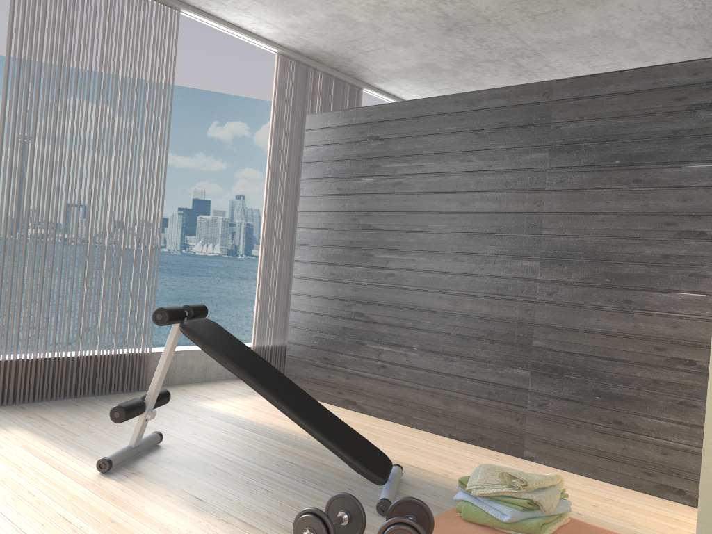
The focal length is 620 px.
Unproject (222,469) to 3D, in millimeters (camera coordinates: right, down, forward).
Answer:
(-626, 949, 2886)

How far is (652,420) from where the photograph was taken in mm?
3042

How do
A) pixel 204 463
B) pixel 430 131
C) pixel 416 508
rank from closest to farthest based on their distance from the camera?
pixel 416 508, pixel 204 463, pixel 430 131

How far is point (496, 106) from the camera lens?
3698 millimetres

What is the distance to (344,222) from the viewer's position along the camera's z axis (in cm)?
444

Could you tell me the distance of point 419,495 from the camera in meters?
2.77

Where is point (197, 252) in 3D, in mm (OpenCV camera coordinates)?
(-8473, -797, 32886)

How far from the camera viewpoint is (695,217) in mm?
2967

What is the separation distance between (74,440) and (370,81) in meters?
4.09

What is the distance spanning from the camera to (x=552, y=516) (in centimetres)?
247

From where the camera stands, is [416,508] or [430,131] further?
[430,131]

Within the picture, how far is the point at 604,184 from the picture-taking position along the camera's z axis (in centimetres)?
326

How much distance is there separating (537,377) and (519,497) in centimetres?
113

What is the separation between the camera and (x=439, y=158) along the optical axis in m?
3.94

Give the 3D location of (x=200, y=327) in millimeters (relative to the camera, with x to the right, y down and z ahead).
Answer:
(-714, 279, 2832)

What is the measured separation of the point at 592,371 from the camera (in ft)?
10.6

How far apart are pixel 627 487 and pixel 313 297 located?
242 cm

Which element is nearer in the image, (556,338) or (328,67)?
(556,338)

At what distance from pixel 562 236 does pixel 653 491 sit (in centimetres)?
136

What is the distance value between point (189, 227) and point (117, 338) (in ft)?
97.0

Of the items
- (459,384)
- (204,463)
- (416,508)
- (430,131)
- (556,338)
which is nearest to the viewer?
(416,508)

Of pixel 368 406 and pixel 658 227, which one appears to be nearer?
pixel 658 227

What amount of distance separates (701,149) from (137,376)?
3.71 m
